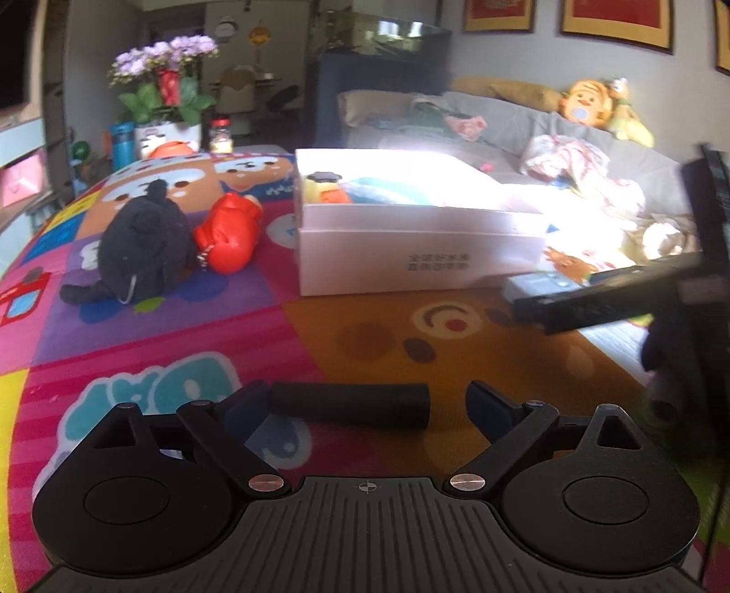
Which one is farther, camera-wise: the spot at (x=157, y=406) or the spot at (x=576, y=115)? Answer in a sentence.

Between the spot at (x=157, y=406) and the spot at (x=576, y=115), the object deeper in the scene is the spot at (x=576, y=115).

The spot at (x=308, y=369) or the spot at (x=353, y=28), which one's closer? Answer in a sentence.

Weighing the spot at (x=353, y=28) against the spot at (x=308, y=369) for camera distance, the nearer is the spot at (x=308, y=369).

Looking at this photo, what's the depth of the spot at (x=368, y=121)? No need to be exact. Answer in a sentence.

The distance from the camera to the spot at (x=368, y=121) is 1747 mm.

